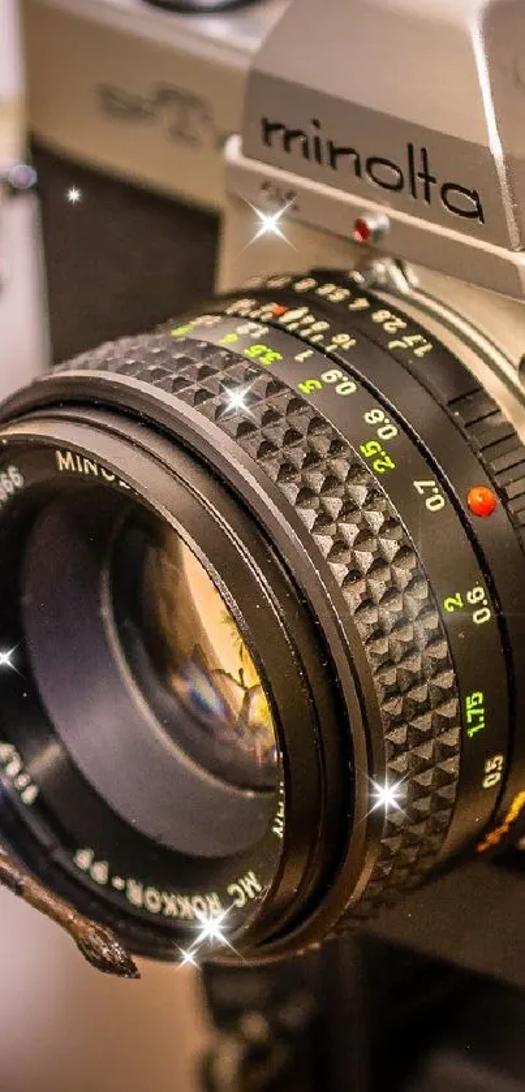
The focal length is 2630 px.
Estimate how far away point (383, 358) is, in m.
0.27
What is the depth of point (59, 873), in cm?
28.3
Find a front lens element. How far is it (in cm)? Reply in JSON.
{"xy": [192, 657], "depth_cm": 28.2}
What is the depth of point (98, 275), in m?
0.32
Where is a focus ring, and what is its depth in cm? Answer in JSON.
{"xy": [352, 564], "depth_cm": 25.0}
